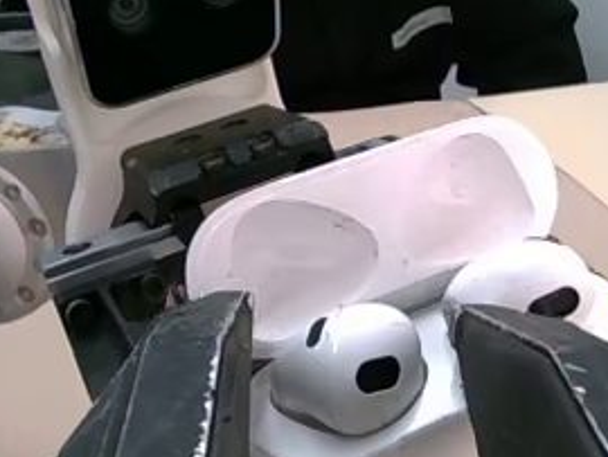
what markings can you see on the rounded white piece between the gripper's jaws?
it has dark, rounded oval patches on its white surface.
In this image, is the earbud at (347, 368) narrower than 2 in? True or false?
true
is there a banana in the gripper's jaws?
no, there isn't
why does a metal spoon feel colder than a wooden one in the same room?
metal conducts heat away from your hand faster than wood does.
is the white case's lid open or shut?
it's open
